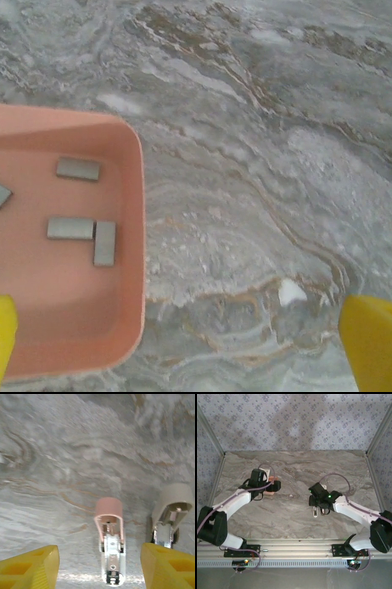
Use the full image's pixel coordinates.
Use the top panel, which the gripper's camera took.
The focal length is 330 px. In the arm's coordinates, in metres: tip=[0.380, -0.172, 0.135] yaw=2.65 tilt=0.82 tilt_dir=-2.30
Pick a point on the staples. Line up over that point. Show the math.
Staples: pixel (71, 229)
Spot straight below the gripper: (138, 312)
Offset right in the image ≈ -0.038 m
Offset up in the image ≈ 0.046 m
Image right, in the arm's axes = (cos(yaw), sin(yaw)) = (cos(2.65), sin(2.65)) = (-0.882, 0.472)
Image up, in the arm's axes = (-sin(yaw), cos(yaw)) = (-0.472, -0.882)
Move = offset right * image right + offset up * image up = -0.038 * (-0.882, 0.472) + 0.046 * (-0.472, -0.882) = (0.012, -0.059) m
Target = tip + move = (0.380, -0.172) + (0.012, -0.059) = (0.392, -0.231) m
Length of the move = sqrt(0.012^2 + (-0.059)^2) = 0.060 m
Already lined up (within 0.02 m)? 0.060 >= 0.02, so no
